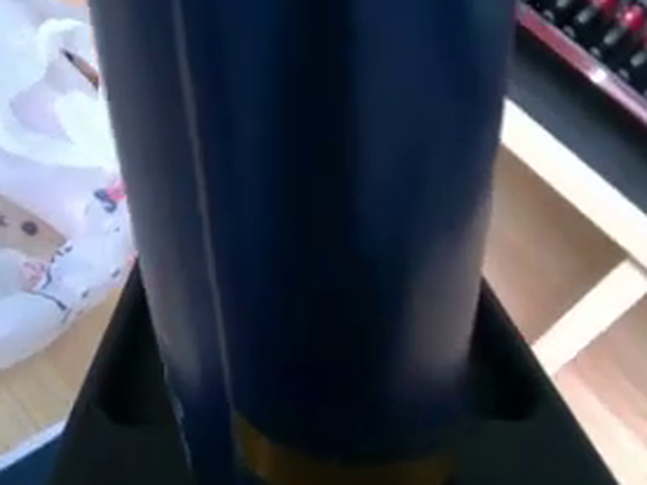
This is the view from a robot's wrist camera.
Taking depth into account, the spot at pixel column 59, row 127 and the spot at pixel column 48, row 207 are 34 mm apart.
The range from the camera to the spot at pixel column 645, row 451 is 433 mm.
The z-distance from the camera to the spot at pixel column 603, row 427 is 442 mm.
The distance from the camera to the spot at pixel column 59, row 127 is 313 mm.
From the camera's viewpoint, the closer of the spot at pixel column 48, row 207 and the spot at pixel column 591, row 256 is the spot at pixel column 48, row 207.
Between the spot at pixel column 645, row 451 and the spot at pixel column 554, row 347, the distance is 74 mm.
